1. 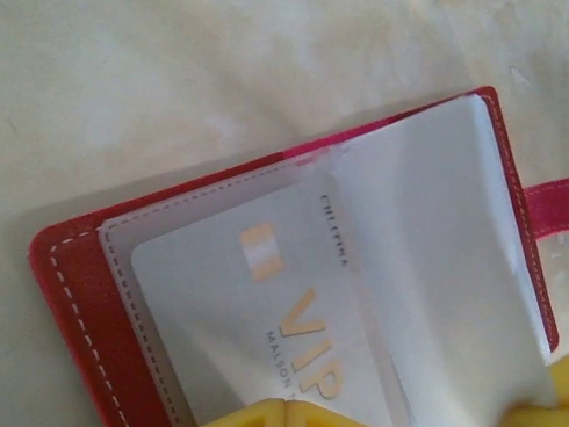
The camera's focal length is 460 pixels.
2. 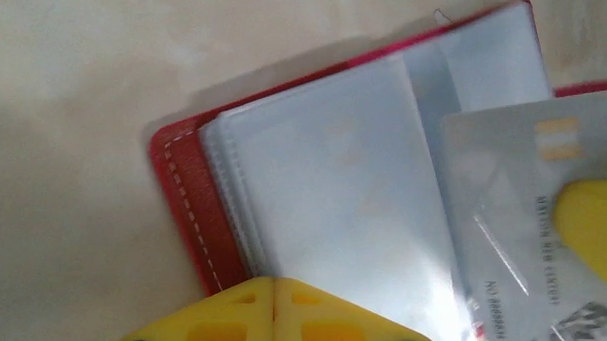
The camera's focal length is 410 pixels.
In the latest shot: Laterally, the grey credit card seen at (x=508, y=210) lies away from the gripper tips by 6.5 cm right.
